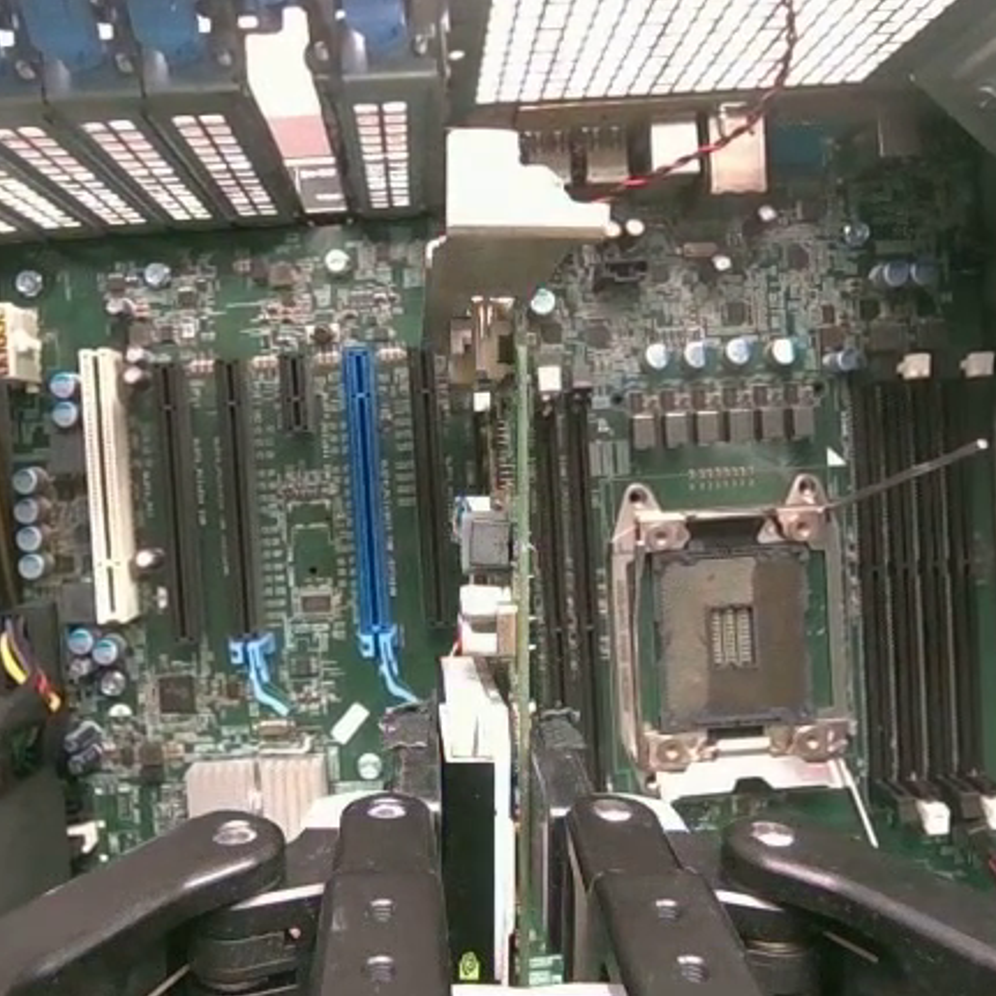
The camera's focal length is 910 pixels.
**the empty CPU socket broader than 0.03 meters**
yep

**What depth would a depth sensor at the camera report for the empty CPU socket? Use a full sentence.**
From the look of it, the empty CPU socket is 0.299 meters from the camera.

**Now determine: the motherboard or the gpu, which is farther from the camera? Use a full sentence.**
Comparing the gpu and the motherboard, the more distant object is the motherboard.

